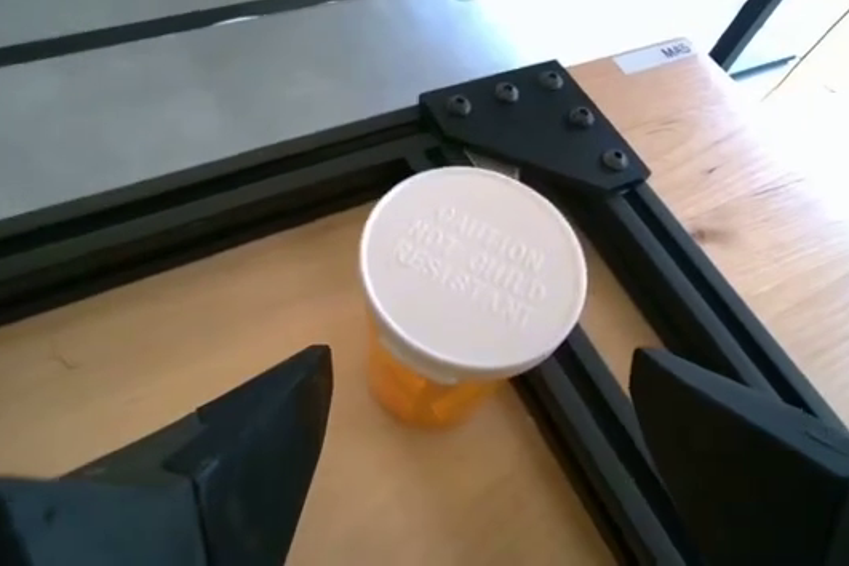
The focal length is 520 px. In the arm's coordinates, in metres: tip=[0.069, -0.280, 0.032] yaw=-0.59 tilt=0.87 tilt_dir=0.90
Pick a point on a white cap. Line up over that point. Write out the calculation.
White cap: pixel (475, 286)
Going straight down, the gripper lands at: (488, 362)
Gap right in the image ~ -0.006 m
Gap up in the image ~ 0.008 m
Image right, in the arm's axes = (cos(yaw), sin(yaw)) = (cos(-0.59), sin(-0.59)) = (0.831, -0.556)
Image up, in the arm's axes = (-sin(yaw), cos(yaw)) = (0.556, 0.831)
Move = gap right * image right + gap up * image up = -0.006 * (0.831, -0.556) + 0.008 * (0.556, 0.831) = (-0.001, 0.010) m
New position = tip + move = (0.069, -0.280) + (-0.001, 0.010) = (0.068, -0.270) m
Length of the move = sqrt((-0.001)**2 + 0.010**2) = 0.010 m
Lined up already (within 0.02 m)? 0.010 < 0.02, so yes
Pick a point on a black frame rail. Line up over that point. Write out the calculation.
Black frame rail: pixel (603, 392)
Going straight down, the gripper lands at: (488, 362)
Gap right in the image ~ 0.037 m
Gap up in the image ~ 0.003 m
Image right, in the arm's axes = (cos(yaw), sin(yaw)) = (cos(-0.59), sin(-0.59)) = (0.831, -0.556)
Image up, in the arm's axes = (-sin(yaw), cos(yaw)) = (0.556, 0.831)
Move = gap right * image right + gap up * image up = 0.037 * (0.831, -0.556) + 0.003 * (0.556, 0.831) = (0.032, -0.018) m
New position = tip + move = (0.069, -0.280) + (0.032, -0.018) = (0.101, -0.298) m
Length of the move = sqrt(0.032**2 + (-0.018)**2) = 0.037 m
Lined up already (within 0.02 m)? 0.037 >= 0.02, so no
